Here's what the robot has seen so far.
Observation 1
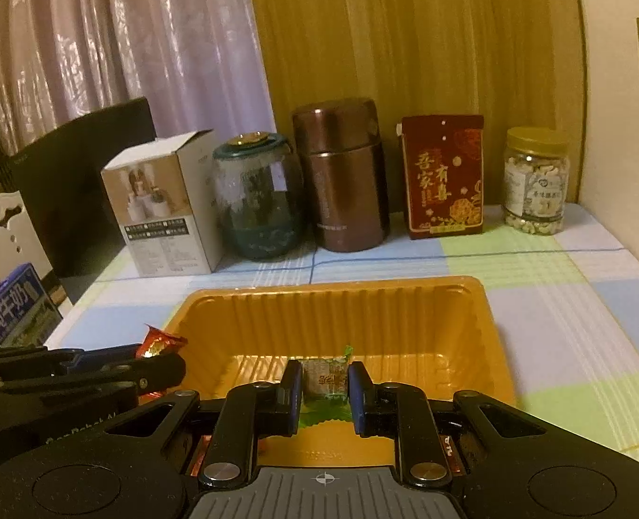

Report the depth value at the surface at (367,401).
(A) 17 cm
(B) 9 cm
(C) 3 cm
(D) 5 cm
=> (B)
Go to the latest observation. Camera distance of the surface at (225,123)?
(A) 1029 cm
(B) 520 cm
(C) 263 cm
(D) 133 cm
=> (D)
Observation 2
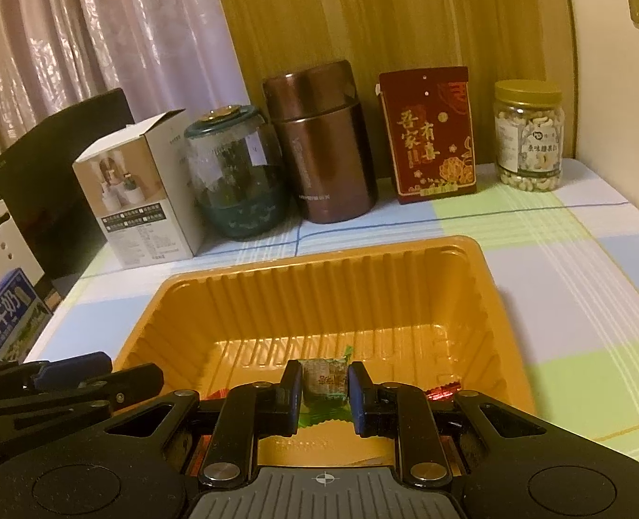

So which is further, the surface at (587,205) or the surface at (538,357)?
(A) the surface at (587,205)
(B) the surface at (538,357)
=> (A)
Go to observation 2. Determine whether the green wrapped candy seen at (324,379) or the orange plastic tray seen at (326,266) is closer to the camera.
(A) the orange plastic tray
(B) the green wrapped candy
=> (B)
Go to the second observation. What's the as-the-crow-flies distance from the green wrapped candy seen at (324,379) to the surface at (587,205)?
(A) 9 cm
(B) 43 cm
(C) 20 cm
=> (B)
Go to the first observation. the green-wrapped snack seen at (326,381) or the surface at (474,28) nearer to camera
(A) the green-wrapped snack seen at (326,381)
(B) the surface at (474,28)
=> (A)
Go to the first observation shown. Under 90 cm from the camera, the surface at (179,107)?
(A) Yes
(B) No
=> (B)
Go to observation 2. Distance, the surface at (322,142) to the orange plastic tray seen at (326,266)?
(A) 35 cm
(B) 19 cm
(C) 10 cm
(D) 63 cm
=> (B)
